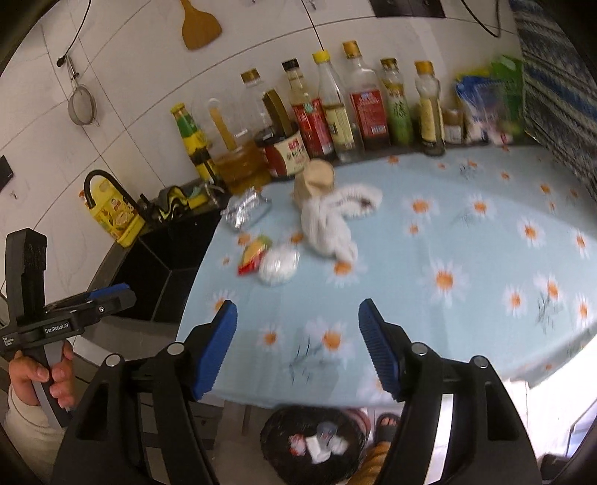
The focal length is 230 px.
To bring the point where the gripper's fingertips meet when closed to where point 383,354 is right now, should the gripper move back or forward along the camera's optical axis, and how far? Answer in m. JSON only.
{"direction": "back", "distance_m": 0.051}

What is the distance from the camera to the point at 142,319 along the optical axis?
599 millimetres

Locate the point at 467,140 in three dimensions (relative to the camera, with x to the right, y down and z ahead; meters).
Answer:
(0.402, -0.250, 0.380)

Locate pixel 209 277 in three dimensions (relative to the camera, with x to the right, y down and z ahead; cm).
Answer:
(-14.7, 5.2, 37.3)

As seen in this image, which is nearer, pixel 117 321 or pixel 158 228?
pixel 117 321

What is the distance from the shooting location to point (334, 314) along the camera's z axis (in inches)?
10.07

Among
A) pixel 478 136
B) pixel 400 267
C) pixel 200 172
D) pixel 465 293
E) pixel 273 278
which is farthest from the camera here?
pixel 200 172

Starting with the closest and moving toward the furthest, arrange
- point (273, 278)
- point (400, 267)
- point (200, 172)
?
1. point (400, 267)
2. point (273, 278)
3. point (200, 172)

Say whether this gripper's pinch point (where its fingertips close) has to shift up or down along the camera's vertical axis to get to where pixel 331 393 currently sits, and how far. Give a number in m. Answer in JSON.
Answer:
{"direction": "down", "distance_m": 0.111}

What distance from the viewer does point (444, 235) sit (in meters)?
0.27

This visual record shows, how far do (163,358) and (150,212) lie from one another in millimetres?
738

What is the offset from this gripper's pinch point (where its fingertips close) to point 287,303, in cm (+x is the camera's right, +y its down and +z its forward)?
(-1.2, 3.5, 15.9)

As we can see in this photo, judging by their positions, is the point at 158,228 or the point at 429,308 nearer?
the point at 429,308

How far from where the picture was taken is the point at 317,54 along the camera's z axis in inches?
12.21

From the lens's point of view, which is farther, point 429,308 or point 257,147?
point 257,147

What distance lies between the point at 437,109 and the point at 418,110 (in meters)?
0.10

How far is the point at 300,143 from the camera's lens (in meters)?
0.45

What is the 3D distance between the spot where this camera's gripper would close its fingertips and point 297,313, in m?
0.15

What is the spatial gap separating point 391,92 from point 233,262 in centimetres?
45.8

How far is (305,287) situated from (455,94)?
541 millimetres

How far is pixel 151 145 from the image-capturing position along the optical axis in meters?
0.55

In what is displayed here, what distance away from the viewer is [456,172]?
13.16 inches

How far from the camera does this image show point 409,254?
0.27m

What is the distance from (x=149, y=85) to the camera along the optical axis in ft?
1.31

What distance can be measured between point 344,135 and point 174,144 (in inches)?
18.54

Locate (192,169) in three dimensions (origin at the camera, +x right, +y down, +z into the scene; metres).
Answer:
(-0.311, -0.236, 0.612)

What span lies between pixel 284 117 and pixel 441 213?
1.085ft
